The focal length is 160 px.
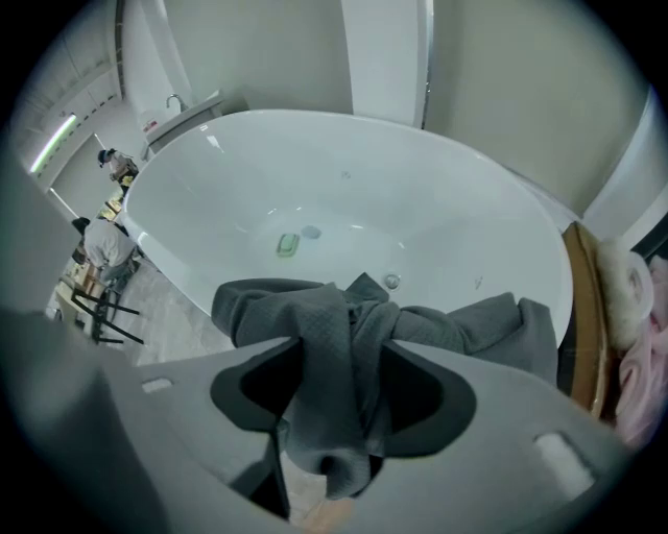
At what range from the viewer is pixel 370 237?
0.703m

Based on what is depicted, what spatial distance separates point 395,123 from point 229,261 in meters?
0.870

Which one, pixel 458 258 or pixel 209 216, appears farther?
pixel 209 216

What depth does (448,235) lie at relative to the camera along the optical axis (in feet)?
1.524

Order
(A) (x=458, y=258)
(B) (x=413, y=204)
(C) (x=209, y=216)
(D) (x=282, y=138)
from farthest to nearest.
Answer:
(C) (x=209, y=216), (D) (x=282, y=138), (B) (x=413, y=204), (A) (x=458, y=258)

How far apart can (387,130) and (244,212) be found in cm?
77.3

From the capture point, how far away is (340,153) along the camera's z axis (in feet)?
1.735

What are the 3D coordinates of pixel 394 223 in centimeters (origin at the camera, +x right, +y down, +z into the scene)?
(23.3, -16.4, 62.2)

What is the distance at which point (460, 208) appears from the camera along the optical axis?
0.396 meters

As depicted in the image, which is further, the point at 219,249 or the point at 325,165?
the point at 219,249

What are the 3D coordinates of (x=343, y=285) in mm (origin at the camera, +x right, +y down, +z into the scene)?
(26, 91, 652)

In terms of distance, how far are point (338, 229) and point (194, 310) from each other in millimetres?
1001

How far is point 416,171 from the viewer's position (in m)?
0.432

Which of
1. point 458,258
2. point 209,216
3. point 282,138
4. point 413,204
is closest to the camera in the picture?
point 458,258

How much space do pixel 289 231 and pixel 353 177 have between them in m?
0.403

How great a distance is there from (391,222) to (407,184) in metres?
0.178

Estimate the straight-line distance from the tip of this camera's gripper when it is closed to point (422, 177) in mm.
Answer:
539

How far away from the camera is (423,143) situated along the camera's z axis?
36.2cm

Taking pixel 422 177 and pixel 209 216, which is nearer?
pixel 422 177

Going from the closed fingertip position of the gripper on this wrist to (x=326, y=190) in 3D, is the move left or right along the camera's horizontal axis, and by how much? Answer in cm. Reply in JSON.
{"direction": "left", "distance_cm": 4.6}

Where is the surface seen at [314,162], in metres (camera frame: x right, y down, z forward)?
(-0.099, -0.435, 0.607)

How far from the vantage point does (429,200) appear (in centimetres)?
46.8

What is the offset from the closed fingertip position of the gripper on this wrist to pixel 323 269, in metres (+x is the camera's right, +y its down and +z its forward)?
(-0.057, -0.026, 0.581)

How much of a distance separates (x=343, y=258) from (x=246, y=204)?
607 millimetres

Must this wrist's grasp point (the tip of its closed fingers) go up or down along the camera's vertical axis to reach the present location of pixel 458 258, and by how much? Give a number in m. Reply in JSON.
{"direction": "up", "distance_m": 0.069}

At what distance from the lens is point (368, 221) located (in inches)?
27.19

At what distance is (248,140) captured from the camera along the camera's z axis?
23.68 inches
